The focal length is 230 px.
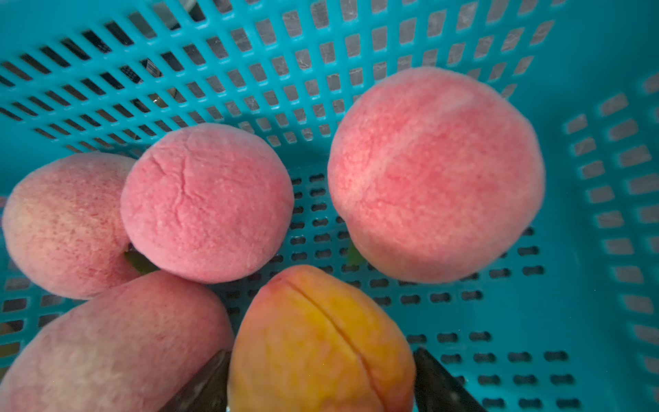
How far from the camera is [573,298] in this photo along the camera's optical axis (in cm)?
10.8

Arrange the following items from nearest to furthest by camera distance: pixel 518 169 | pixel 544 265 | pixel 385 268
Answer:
pixel 518 169
pixel 385 268
pixel 544 265

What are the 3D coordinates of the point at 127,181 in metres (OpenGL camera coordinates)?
(-0.076, 0.009, -0.090)

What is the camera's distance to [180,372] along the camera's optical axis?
89mm

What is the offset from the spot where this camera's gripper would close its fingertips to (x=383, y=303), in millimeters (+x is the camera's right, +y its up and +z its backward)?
(34, -1, -33)

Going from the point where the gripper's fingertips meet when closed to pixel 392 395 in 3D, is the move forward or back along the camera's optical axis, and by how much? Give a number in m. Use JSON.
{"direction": "back", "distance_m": 0.022}

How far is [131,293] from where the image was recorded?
93 millimetres

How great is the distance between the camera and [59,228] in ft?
0.326

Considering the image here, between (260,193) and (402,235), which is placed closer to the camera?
(402,235)

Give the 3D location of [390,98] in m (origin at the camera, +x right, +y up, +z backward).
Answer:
(0.023, 0.034, -0.078)

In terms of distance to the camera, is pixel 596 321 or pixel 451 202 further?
pixel 596 321

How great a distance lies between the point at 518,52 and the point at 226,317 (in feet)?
0.573

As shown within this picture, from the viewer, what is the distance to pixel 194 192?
8.6cm

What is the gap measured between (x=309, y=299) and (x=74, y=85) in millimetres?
134

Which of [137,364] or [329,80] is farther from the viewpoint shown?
[329,80]

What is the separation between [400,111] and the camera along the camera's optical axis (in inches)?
2.95

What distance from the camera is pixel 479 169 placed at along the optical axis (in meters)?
0.065

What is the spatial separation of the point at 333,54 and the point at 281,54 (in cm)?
2.2

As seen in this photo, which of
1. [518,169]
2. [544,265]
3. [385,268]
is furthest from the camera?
[544,265]

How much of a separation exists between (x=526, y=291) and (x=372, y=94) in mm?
118

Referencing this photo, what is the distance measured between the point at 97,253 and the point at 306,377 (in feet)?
0.360

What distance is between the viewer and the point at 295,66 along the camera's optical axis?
0.325ft

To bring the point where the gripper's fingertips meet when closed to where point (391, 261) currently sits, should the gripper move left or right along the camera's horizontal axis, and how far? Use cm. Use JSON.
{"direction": "right", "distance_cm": 2.4}

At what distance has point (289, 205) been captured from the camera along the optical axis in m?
0.113

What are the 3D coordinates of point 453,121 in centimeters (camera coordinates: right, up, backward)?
(3.9, 2.3, -6.9)

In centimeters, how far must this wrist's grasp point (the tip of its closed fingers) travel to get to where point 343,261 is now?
4.7

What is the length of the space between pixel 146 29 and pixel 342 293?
0.390 feet
